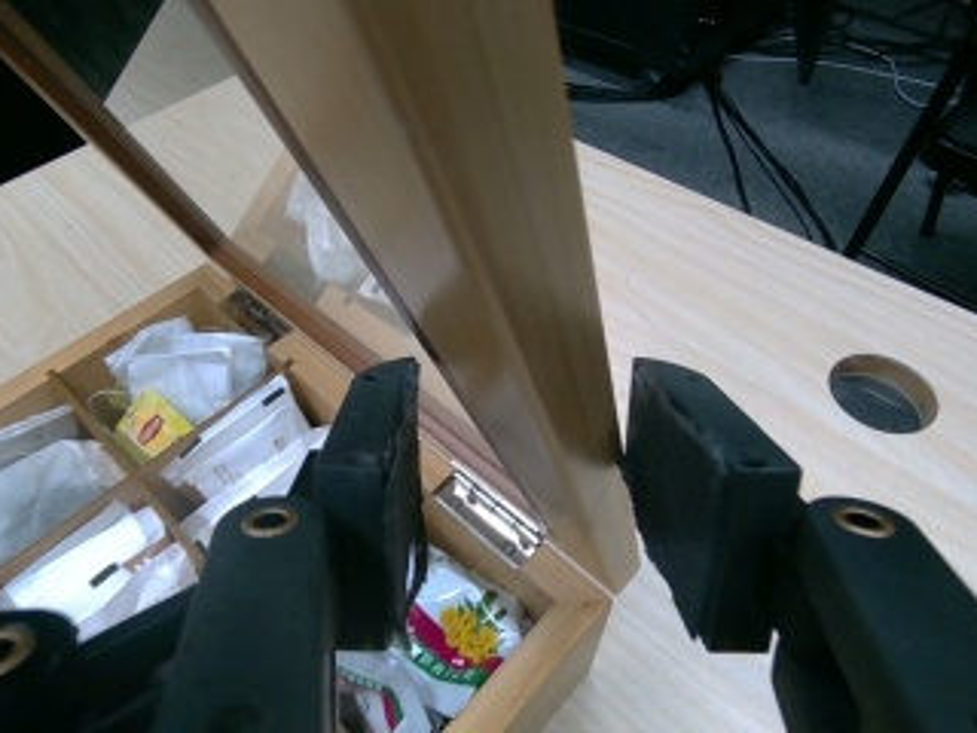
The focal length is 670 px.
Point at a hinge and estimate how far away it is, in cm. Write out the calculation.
Position in the image: (468, 496)
Edge pixels: (448, 480), (533, 551)
Size in the image = sqrt((533 - 448)^2 + (551 - 480)^2) = 111 px
True size: about 3.7 cm
Depth = focal length * true size / size in the image = 670 * 3.7 / 111 = 22.3 cm
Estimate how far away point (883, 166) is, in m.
1.449
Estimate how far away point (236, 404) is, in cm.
25.0
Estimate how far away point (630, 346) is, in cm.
35.7
